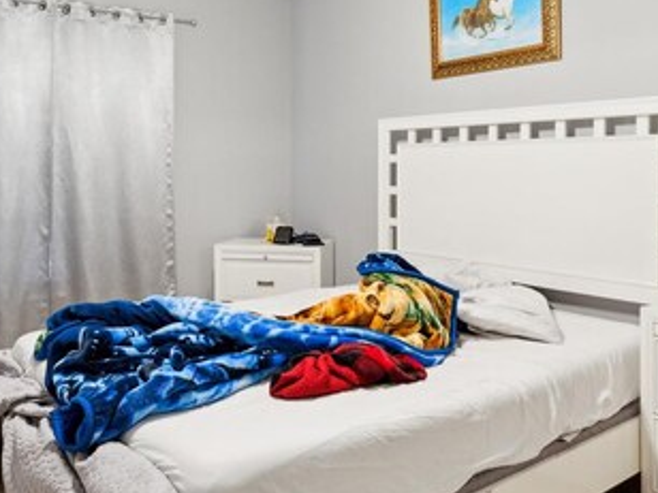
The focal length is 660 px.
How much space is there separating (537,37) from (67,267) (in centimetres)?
282

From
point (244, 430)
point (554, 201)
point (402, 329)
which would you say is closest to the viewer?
point (244, 430)

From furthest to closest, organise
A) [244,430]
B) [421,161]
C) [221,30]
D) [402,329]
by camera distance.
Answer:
1. [221,30]
2. [421,161]
3. [402,329]
4. [244,430]

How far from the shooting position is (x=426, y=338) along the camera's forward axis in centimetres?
243

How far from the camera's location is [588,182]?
2.80 m

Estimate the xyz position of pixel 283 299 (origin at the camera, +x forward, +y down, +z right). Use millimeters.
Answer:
(3019, 230, -209)

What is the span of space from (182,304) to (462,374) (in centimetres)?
100

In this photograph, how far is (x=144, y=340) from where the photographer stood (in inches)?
82.8

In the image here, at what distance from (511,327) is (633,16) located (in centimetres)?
140

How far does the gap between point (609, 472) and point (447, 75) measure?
2048 mm

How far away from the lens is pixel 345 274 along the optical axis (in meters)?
4.36

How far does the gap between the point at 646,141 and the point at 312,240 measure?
2181 millimetres

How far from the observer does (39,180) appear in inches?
144

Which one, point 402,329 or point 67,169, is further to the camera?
point 67,169

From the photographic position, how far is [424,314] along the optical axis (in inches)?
98.0

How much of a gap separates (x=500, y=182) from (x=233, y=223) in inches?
79.2

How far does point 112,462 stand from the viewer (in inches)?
61.6

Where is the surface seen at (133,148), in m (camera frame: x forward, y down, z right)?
(3.92, -0.60, -1.18)

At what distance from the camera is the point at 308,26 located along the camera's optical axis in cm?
444

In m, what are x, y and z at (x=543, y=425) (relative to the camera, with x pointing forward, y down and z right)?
(2.08, 0.53, 0.64)

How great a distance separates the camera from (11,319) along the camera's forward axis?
11.9ft

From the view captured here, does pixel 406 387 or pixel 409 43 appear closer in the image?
pixel 406 387

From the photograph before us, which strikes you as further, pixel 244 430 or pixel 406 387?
pixel 406 387
